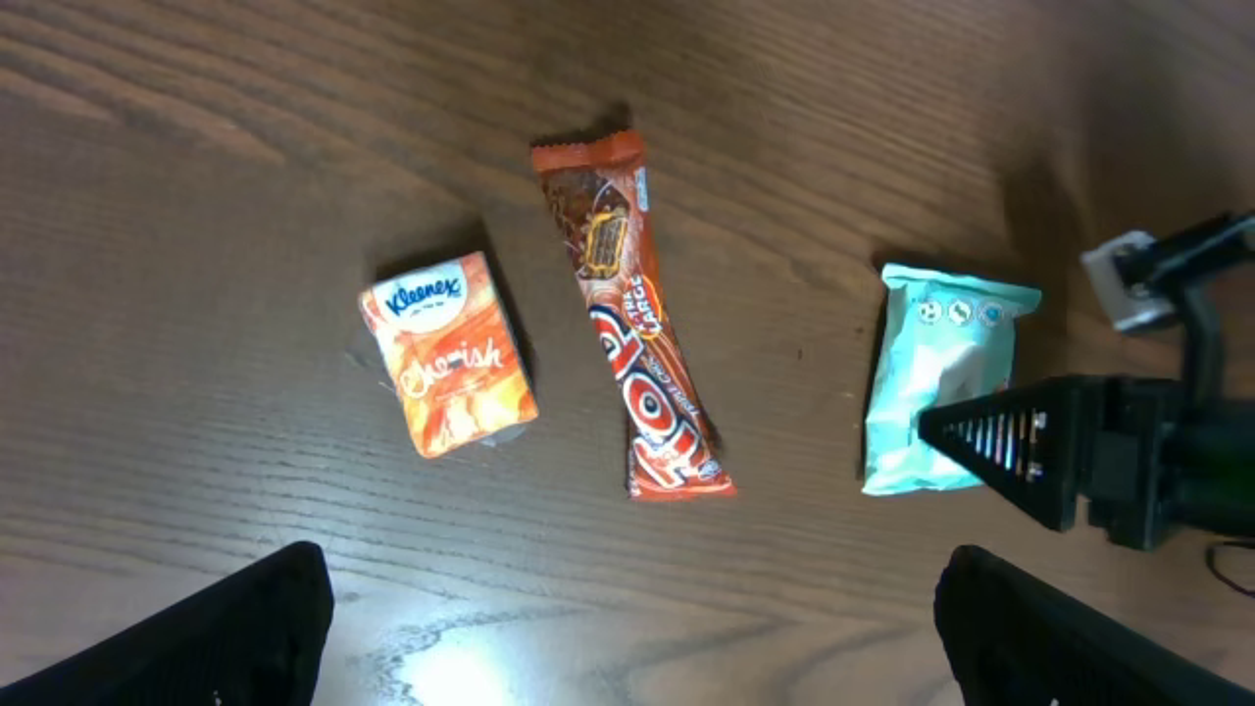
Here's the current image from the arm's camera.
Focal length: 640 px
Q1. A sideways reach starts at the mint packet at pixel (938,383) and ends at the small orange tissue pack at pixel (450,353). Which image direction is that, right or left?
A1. left

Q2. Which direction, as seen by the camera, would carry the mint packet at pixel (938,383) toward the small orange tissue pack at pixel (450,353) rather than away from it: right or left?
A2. left

